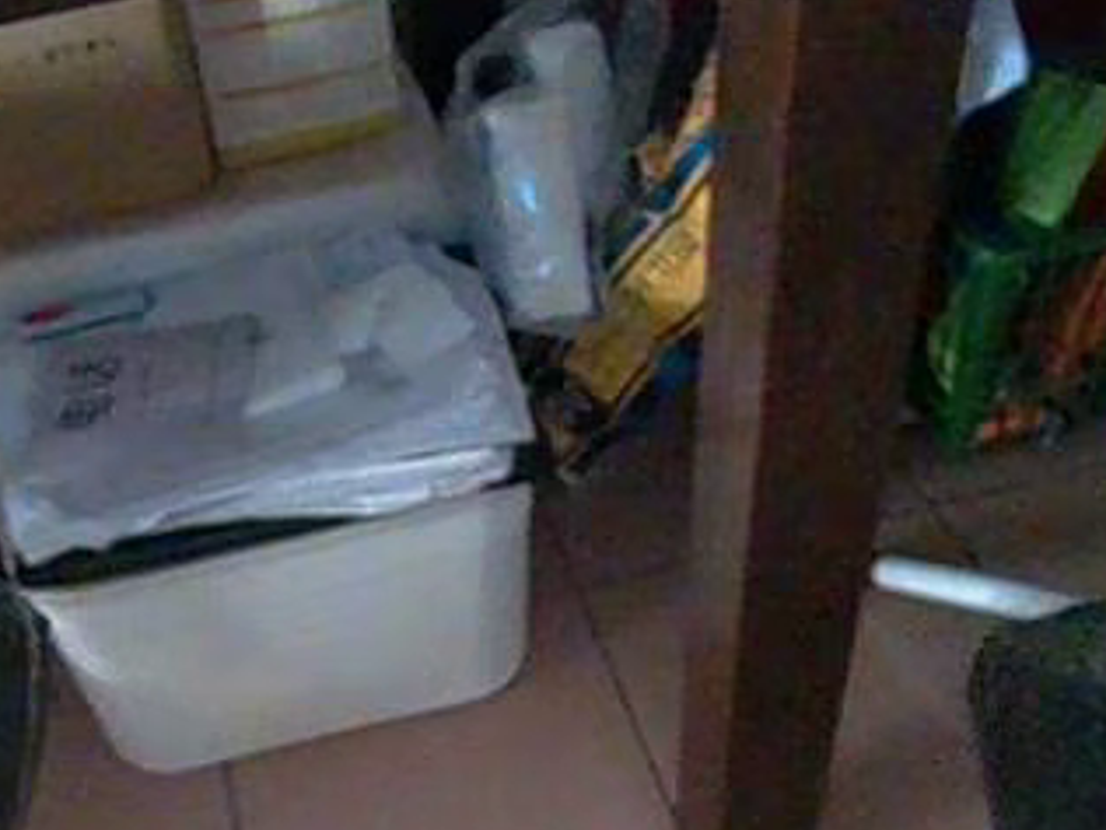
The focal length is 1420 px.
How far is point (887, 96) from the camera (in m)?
0.45
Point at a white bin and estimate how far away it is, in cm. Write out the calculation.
Location: (267, 576)
Edge pixels: (73, 685), (526, 592)
Size in pixels = sqrt((526 - 73)^2 + (685 - 592)^2) = 462 px
Physical size: about 29.9 cm
Distance = focal length * physical size / size in pixels = 1420 * 29.9 / 462 = 91.9 cm
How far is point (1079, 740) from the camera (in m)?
0.09
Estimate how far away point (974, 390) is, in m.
0.97
